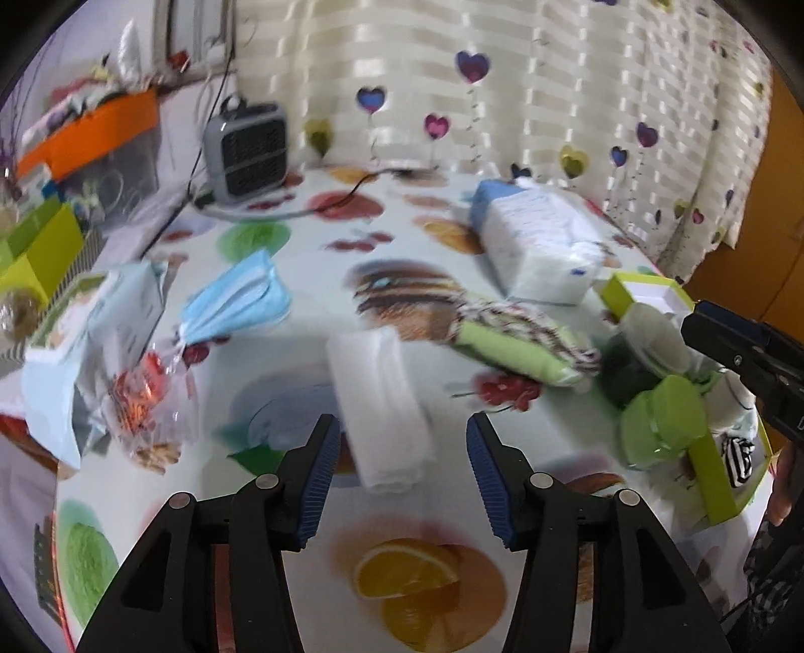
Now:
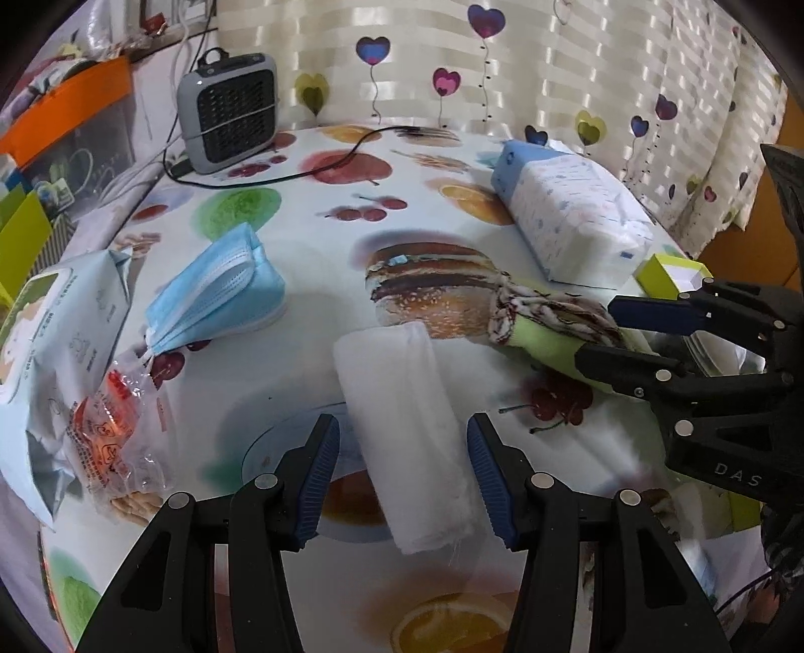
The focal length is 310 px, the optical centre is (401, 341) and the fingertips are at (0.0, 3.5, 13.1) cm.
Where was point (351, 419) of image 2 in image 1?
[336, 397]
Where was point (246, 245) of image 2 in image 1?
[265, 266]
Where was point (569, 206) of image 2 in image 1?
[521, 234]
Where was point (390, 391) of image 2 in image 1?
[368, 379]
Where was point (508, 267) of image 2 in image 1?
[472, 287]
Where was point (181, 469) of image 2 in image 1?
[200, 428]
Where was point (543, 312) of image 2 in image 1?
[485, 316]
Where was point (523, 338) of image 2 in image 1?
[471, 338]
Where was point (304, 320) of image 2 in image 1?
[304, 325]
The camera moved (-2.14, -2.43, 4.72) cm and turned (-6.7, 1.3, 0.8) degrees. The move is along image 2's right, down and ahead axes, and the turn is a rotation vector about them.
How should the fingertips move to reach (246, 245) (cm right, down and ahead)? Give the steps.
Match in image 1: (265, 266)
Lens distortion: too large to triangulate
Estimated depth ≈ 12.6 cm
Right of the camera ≈ -7.2 cm
Down from the camera ≈ -4.4 cm
Offset = (right, down, depth) - fingertips = (-7.2, -4.4, 12.6) - (0.0, 3.5, 13.1) = (-7.2, -7.9, -0.5) cm
Between the fingers? no
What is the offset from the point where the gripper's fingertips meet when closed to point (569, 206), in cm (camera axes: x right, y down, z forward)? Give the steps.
Match in image 1: (521, 234)
Lens distortion: too large to triangulate
Estimated depth ≈ 17.0 cm
Right of the camera ≈ 11.1 cm
Down from the camera ≈ -9.0 cm
Offset = (right, down, depth) - fingertips = (11.1, -9.0, 17.0) - (0.0, 3.5, 13.1) = (11.1, -12.5, 3.9) cm
Between the fingers? no
